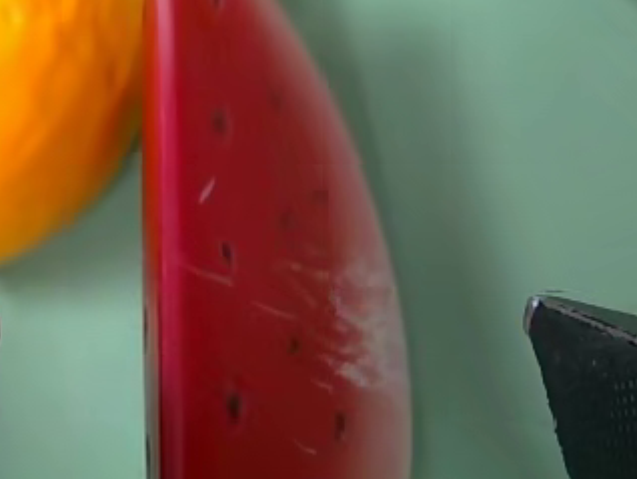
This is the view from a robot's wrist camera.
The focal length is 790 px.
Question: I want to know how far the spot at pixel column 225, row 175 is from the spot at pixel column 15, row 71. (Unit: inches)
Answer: 2.3 in.

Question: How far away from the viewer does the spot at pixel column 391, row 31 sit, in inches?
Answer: 6.6 in.

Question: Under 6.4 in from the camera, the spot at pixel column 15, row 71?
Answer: Yes.

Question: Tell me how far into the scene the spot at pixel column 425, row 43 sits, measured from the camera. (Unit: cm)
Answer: 16.5 cm.

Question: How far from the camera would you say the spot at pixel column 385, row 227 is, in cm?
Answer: 15.4 cm.

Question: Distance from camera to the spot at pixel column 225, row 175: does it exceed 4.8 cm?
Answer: Yes.

